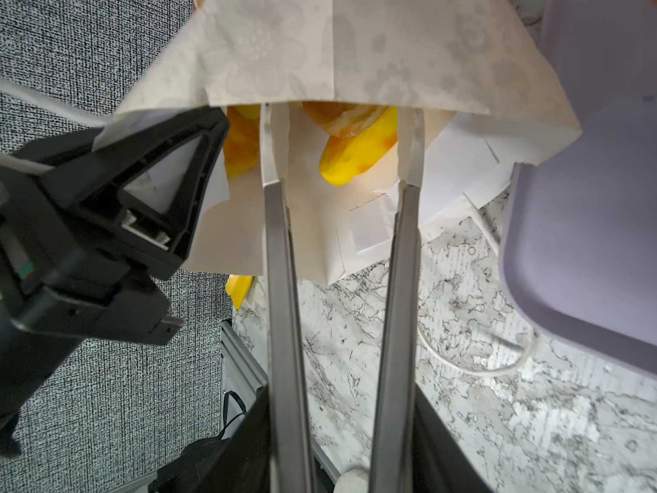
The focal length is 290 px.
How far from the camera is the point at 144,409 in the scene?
59.5cm

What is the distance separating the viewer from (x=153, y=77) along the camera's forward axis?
0.087 metres

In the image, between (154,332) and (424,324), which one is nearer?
(154,332)

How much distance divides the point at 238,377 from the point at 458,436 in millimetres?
470

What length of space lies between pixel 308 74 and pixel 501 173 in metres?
0.141

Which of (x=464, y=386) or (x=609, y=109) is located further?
(x=464, y=386)

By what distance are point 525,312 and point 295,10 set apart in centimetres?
16.6

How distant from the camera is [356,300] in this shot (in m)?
0.282

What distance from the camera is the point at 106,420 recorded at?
0.564m

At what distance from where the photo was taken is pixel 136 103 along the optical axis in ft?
0.292

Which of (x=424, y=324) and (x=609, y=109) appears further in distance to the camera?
(x=424, y=324)

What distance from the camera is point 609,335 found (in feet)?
0.423

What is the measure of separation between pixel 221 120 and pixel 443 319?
0.186 metres

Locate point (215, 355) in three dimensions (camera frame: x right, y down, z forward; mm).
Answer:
(-247, 223, 655)

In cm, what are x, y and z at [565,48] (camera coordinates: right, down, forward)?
(12.0, -9.4, 13.4)

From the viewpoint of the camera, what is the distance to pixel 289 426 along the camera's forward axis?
0.069 metres

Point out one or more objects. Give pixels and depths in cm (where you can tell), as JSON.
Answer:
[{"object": "long glossy yellow loaf", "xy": [355, 161], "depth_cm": 22.4}, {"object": "white cord handle", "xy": [486, 229]}]

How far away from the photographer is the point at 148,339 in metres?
0.134
